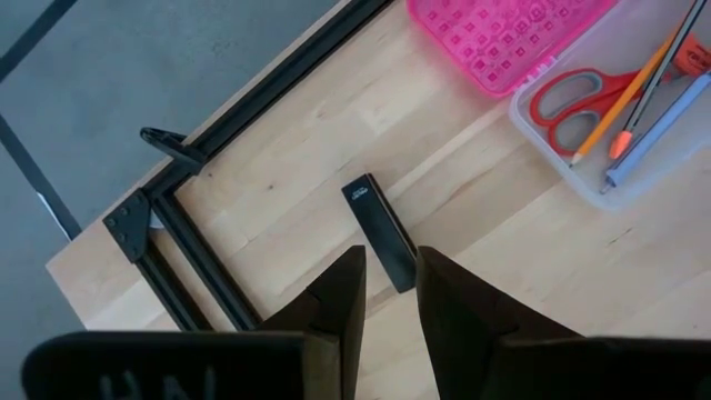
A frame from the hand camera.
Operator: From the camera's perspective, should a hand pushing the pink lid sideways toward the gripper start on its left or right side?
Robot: right
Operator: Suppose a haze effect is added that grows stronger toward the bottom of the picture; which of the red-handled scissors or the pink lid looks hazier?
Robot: the red-handled scissors
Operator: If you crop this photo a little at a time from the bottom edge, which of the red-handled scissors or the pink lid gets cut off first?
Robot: the red-handled scissors
